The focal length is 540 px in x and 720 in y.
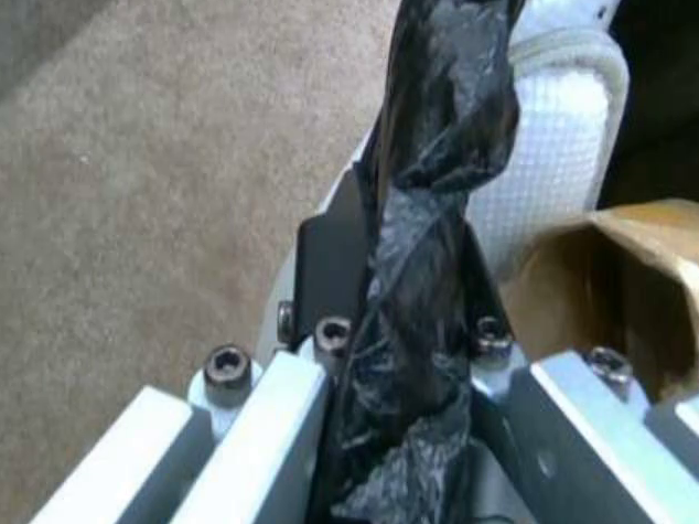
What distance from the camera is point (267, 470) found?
0.240 feet

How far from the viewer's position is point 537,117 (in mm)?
138

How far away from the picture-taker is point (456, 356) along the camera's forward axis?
0.320 ft

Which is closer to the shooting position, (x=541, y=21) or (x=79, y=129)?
(x=541, y=21)

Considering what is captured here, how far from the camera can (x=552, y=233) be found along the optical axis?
153mm

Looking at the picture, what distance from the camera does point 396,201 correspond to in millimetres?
97

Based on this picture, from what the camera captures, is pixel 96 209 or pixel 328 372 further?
pixel 96 209

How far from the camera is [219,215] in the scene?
48.3 cm

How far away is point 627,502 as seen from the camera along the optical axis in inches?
2.82

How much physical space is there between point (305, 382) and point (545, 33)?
9.7cm

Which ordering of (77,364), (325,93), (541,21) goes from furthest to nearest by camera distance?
(325,93), (77,364), (541,21)

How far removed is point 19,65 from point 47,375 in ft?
0.755

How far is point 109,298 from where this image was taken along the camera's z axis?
16.96 inches

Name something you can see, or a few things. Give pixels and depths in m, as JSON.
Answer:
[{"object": "black bag", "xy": [440, 142], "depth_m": 0.096}]

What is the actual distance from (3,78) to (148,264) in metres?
0.193

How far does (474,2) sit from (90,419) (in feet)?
1.273

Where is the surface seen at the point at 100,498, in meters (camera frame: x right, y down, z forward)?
(-0.032, 0.023, 0.070)

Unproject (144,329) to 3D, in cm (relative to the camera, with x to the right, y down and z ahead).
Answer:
(-16.4, 4.0, 43.1)
